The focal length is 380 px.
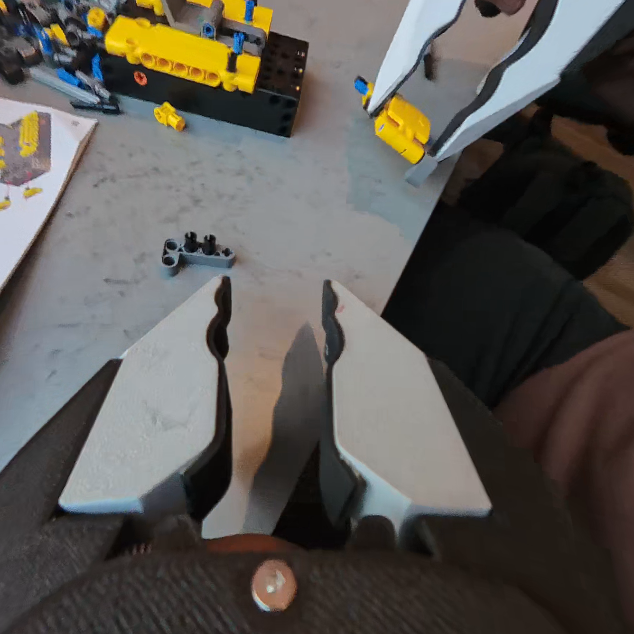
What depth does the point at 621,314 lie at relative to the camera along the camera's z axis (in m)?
1.280

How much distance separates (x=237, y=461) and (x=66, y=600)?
0.315 ft

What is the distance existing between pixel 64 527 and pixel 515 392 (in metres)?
0.290

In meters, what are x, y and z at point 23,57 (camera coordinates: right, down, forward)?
(-0.156, -0.138, 0.187)

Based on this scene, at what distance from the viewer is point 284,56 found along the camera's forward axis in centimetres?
21.9

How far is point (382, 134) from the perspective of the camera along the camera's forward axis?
0.632 feet

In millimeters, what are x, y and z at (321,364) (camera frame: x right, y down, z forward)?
(1, 20, 167)

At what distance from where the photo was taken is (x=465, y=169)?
4.528ft

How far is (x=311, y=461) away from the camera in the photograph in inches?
5.94

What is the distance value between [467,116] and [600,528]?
19.7 cm

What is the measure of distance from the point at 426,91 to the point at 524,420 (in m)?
0.232

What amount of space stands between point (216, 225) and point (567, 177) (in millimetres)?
773

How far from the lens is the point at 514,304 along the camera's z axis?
0.327 meters

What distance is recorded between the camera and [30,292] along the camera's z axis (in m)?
0.142

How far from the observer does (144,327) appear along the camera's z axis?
15.0cm

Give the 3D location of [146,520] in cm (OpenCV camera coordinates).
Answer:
(-2.9, 3.4, 6.0)

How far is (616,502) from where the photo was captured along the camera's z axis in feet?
0.596

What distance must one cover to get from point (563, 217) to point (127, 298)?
83.7 centimetres
